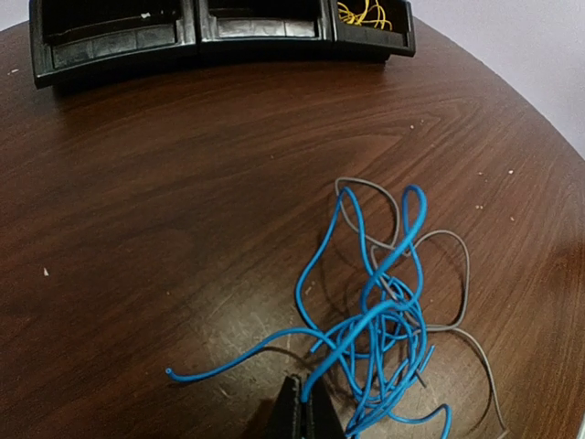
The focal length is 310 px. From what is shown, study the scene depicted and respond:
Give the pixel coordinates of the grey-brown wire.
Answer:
(467, 274)

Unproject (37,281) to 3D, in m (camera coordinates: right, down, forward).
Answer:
(-0.124, 0.025, 0.107)

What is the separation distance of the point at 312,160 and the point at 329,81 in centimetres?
11.2

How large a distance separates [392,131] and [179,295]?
20.1 cm

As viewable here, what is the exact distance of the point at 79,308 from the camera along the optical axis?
108mm

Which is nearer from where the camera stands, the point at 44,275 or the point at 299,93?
the point at 44,275

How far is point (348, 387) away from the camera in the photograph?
119mm

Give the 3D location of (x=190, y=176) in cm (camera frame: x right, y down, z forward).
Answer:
(-6.1, -2.9, 16.1)

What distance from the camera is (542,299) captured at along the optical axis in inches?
7.06

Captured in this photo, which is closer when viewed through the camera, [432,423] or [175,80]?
[432,423]

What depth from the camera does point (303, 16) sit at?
0.805ft

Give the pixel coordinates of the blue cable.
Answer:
[384, 315]

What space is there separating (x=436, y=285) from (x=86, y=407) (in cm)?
18.3

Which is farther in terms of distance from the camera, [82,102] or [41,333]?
[82,102]

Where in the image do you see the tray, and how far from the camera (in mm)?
[119,41], 160 mm

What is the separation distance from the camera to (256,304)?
0.13 metres

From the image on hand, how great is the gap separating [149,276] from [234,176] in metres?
0.07

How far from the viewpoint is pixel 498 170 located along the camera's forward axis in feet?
0.84

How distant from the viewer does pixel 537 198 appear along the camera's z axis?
255 mm

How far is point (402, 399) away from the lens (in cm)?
12.2
